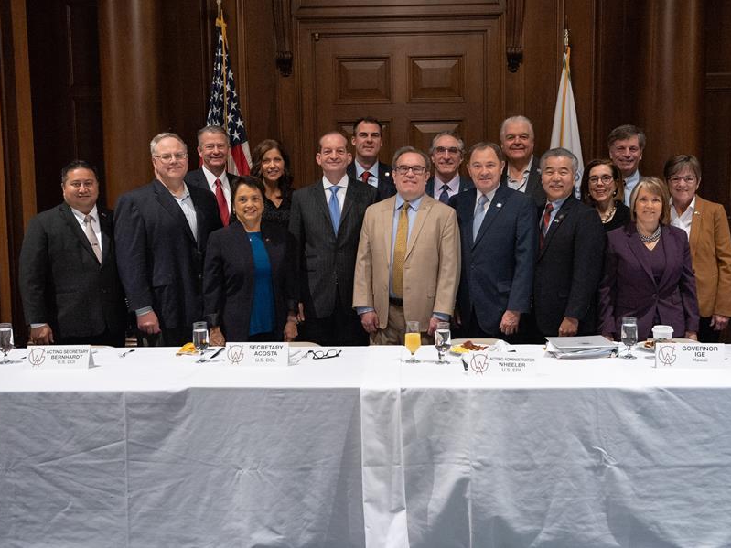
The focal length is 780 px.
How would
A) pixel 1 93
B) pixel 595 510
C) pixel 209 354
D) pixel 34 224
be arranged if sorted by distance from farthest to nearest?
pixel 1 93, pixel 34 224, pixel 209 354, pixel 595 510

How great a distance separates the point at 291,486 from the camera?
239 centimetres

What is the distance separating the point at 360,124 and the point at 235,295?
3.98 feet

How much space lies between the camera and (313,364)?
270cm

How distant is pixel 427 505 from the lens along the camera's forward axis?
2358mm

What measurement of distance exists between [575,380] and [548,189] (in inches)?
55.2

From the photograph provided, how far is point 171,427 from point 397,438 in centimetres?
70

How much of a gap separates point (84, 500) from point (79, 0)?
151 inches

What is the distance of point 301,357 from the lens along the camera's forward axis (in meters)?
2.81

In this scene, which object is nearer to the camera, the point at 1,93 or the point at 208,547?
the point at 208,547

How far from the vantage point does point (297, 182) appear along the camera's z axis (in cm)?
551

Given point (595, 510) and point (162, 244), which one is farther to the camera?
point (162, 244)

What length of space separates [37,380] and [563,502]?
169cm

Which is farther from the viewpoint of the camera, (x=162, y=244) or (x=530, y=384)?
(x=162, y=244)

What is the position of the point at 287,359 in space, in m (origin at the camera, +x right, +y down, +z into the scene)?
(-0.26, 0.29, 2.64)

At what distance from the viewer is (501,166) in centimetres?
370

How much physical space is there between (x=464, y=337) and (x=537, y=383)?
1.45 metres

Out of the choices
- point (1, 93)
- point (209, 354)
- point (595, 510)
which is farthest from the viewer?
point (1, 93)

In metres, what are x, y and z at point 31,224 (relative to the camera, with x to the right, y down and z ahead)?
(-1.52, -0.23, 3.60)

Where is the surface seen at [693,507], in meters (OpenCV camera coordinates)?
(0.99, 0.70, 2.33)

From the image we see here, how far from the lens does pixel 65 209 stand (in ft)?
11.9

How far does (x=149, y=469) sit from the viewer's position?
243cm

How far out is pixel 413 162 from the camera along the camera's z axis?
11.9ft
